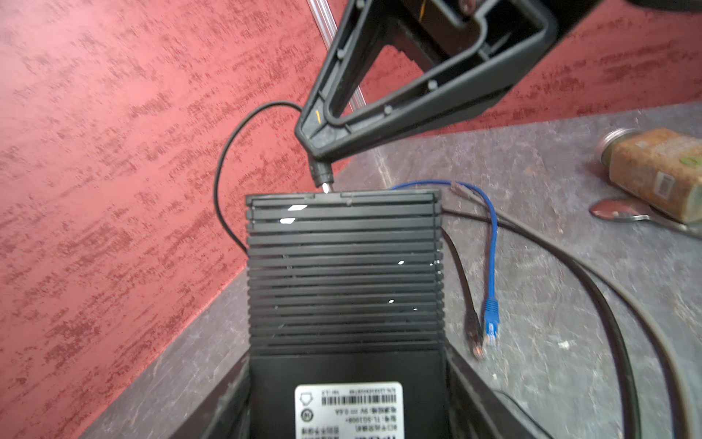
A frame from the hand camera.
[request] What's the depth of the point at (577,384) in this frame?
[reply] 7.4 inches
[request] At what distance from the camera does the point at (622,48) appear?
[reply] 15.1 inches
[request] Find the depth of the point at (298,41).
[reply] 23.9 inches
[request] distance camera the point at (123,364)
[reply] 17.3 inches
